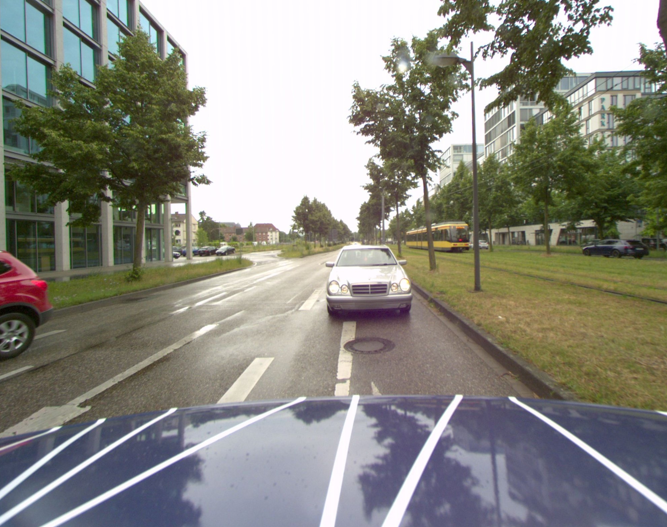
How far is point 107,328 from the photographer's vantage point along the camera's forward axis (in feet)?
22.8

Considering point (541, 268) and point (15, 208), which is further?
point (15, 208)

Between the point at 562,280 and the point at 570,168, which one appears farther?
the point at 570,168

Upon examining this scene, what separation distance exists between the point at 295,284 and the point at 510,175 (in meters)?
21.0

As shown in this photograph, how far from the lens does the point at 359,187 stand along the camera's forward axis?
2322 cm

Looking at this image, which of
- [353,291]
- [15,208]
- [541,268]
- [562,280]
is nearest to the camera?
[353,291]

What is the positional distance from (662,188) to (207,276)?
99.6 feet

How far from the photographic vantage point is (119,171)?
42.6 feet

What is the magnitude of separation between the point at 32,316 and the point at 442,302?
24.6 feet

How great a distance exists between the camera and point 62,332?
7059 mm

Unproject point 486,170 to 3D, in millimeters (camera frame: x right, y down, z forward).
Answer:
(16378, -9881, 30451)

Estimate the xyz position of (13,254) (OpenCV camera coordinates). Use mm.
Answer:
(-21705, -714, 22667)

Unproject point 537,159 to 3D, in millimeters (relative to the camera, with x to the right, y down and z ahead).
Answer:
(14287, -7285, 19718)

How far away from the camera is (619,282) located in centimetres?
921

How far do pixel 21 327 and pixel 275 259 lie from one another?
26.2 m

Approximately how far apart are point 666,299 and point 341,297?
7849 mm

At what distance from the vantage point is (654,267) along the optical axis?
13.3 m

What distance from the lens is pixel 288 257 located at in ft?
112

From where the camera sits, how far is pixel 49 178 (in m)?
12.1

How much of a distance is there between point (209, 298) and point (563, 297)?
34.1 ft

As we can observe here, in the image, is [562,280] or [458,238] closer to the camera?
[562,280]

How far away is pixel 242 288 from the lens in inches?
476

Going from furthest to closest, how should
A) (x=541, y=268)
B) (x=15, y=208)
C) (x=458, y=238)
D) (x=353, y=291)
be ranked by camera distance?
1. (x=458, y=238)
2. (x=15, y=208)
3. (x=541, y=268)
4. (x=353, y=291)
